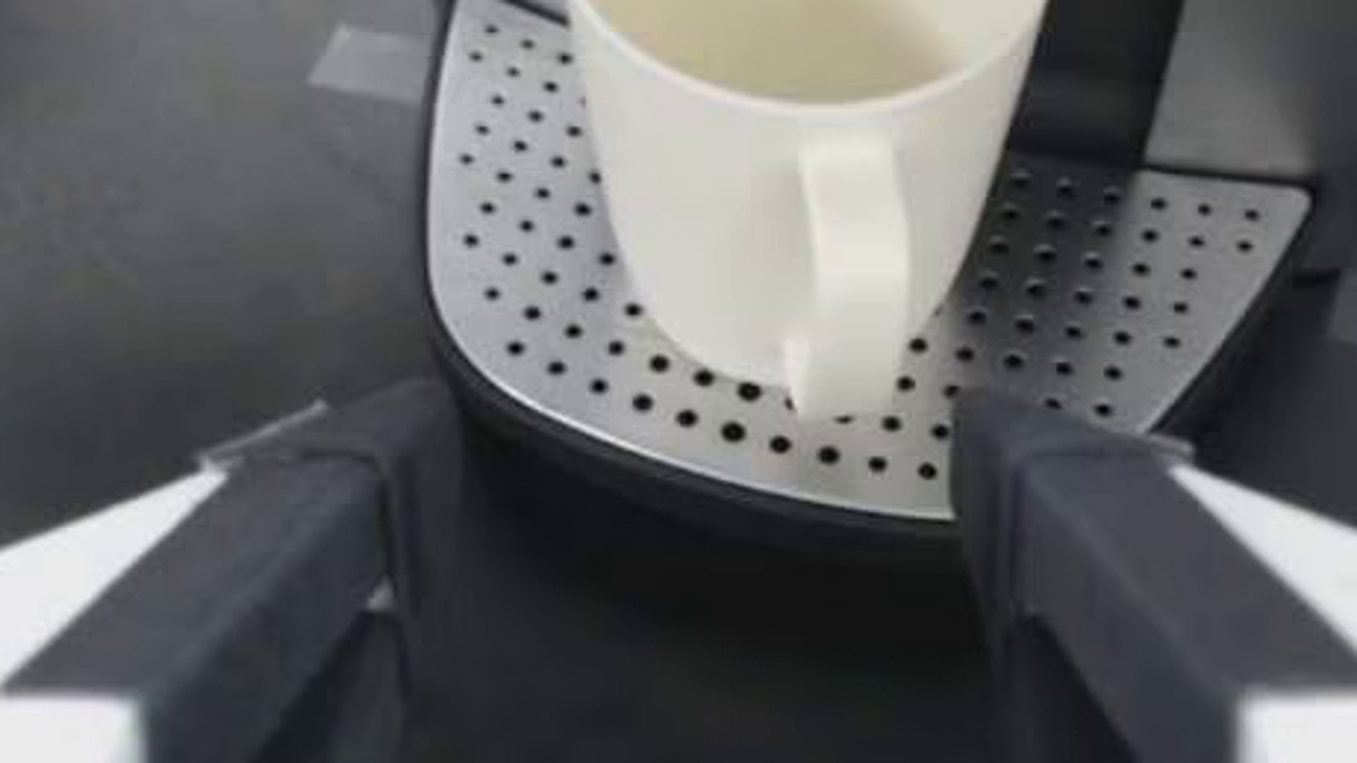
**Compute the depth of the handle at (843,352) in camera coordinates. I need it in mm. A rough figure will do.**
295

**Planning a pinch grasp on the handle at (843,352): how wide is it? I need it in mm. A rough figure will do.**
14

